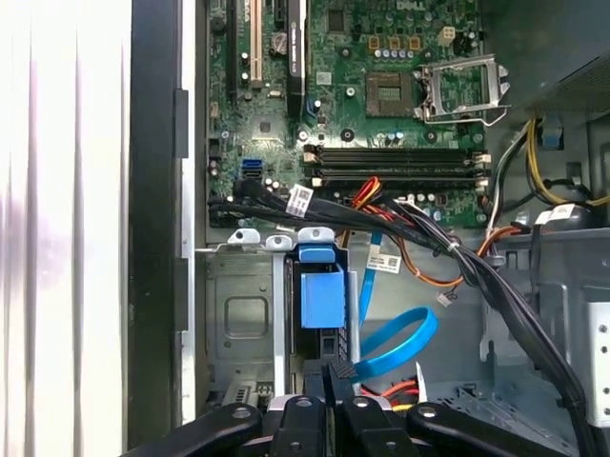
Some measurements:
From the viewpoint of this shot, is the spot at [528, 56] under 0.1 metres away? no
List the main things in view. Green circuit board, metal computer case, black cable bundle, blue ribbon-like cable, bright blue plastic piece, black gripper
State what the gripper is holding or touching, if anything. The gripper is at the bottom edge near the drive bay and cables, but it's not clear whether it is holding or touching anything.
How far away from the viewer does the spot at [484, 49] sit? ~0.345 metres
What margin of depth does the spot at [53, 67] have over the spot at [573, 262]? ~0.096 metres
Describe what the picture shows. A black gripper reaches into an open desktop computer case containing a green Dell motherboard, an open CPU socket, memory slots, bundled cables and a bay with a bright blue plastic piece.
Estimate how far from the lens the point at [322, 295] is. ~0.181 metres
